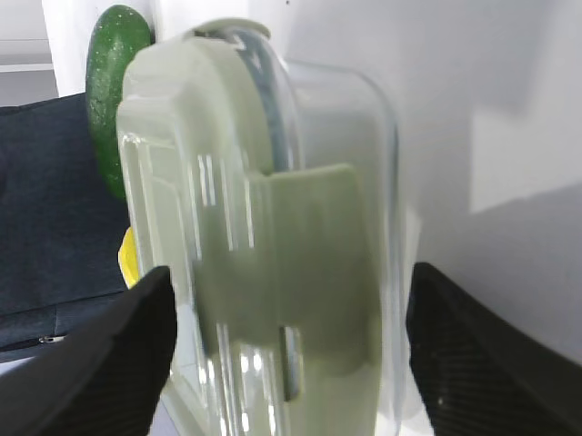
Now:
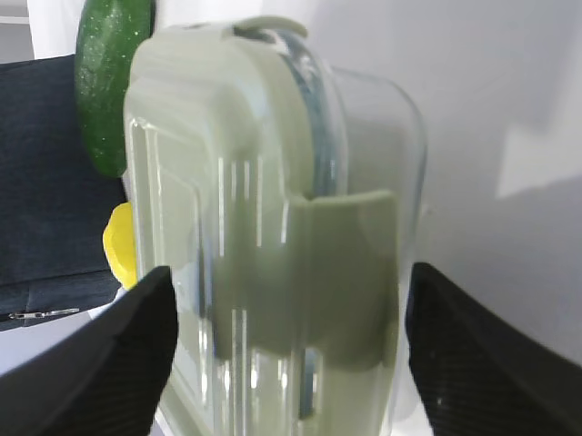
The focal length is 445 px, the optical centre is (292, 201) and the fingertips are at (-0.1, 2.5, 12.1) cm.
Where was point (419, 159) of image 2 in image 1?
[390, 145]
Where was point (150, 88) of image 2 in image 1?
[134, 102]
